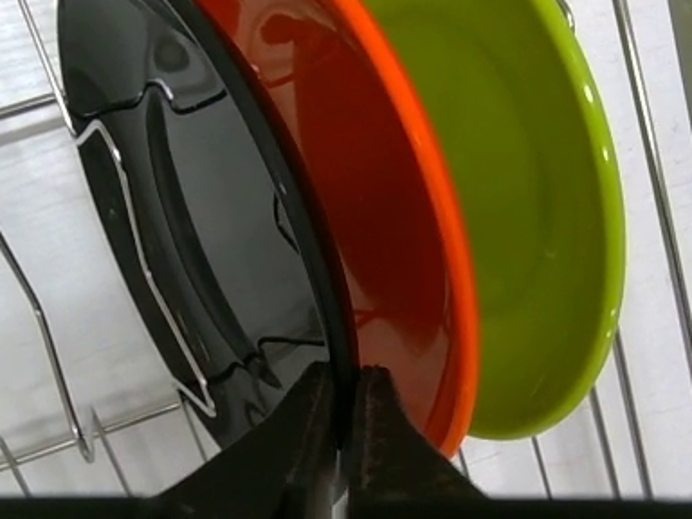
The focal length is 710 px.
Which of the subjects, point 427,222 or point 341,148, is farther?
point 341,148

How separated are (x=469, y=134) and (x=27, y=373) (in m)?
0.189

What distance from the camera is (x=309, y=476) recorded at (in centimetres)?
9.2

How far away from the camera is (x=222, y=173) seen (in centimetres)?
16.4

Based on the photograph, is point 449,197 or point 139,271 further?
point 139,271

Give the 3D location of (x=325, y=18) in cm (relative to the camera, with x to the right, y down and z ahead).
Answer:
(-0.4, -4.7, 14.1)

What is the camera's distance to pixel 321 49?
0.150m

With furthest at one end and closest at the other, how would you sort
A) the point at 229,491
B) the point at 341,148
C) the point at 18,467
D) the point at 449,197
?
1. the point at 18,467
2. the point at 341,148
3. the point at 449,197
4. the point at 229,491

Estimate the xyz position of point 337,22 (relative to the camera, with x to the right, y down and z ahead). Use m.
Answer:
(-0.001, -0.044, 0.133)

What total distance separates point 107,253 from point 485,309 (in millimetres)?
148

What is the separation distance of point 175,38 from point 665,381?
25.8 cm

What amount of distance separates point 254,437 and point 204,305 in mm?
106

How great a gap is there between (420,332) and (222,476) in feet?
0.244

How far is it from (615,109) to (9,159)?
229mm

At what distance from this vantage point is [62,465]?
270mm

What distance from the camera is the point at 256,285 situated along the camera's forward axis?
0.173m

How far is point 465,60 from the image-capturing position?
15.8cm

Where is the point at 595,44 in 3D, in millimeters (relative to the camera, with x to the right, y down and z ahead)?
(98, -85, 279)

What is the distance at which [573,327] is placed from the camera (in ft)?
0.500

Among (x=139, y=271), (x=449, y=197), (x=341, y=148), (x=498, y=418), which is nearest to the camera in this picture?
(x=449, y=197)

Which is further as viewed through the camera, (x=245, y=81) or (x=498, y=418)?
(x=498, y=418)

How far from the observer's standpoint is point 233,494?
0.261ft

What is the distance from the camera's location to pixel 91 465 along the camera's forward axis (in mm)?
272
